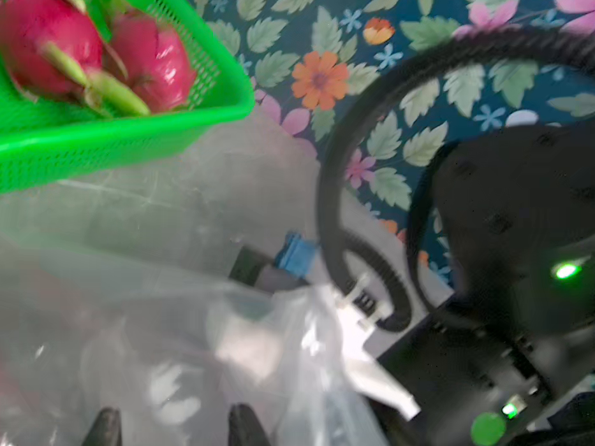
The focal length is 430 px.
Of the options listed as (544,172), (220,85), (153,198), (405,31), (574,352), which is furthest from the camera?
(405,31)

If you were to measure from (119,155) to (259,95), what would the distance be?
0.421 metres

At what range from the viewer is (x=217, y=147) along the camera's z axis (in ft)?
1.732

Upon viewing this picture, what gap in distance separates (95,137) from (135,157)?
0.420 feet

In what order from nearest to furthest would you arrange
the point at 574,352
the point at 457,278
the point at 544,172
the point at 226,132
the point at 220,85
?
the point at 544,172 < the point at 457,278 < the point at 574,352 < the point at 220,85 < the point at 226,132

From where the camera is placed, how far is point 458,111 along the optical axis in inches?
26.71

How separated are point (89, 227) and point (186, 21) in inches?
10.41

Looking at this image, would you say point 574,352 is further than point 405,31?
No

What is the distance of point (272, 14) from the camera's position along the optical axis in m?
0.679

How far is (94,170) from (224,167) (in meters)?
0.182

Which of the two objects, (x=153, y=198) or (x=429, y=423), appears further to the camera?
(x=153, y=198)

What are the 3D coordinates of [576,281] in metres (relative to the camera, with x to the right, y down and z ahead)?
(0.092, 0.017, 0.181)

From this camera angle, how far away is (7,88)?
0.350m

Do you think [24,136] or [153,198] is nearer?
[24,136]

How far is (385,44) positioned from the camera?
0.657 meters

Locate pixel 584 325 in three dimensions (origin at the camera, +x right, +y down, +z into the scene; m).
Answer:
(0.107, 0.036, 0.209)

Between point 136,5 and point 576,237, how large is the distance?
0.487 metres

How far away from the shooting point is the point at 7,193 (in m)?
0.295

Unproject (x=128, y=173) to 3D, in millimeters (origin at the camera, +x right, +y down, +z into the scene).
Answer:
(-171, -46, 402)

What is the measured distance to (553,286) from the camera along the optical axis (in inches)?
7.08

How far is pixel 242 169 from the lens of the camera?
0.536 meters

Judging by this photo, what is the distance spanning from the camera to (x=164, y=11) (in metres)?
0.472

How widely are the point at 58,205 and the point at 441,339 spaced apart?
288 millimetres
